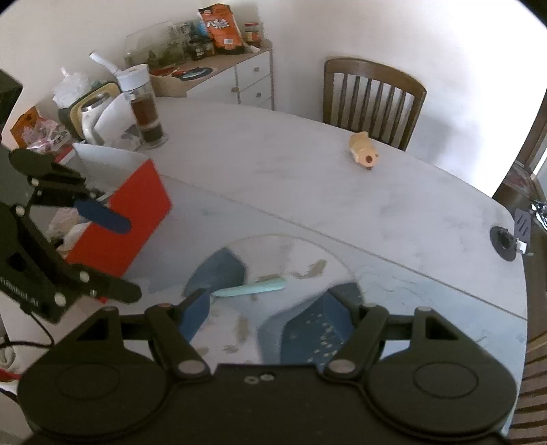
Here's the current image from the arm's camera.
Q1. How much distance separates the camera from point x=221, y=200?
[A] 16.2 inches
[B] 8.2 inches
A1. [A]

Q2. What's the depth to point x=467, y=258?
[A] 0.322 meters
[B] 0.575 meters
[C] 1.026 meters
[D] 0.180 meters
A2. [A]

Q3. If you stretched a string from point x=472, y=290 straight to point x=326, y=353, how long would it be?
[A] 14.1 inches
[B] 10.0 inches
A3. [B]

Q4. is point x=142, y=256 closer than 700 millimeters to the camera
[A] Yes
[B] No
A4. [A]

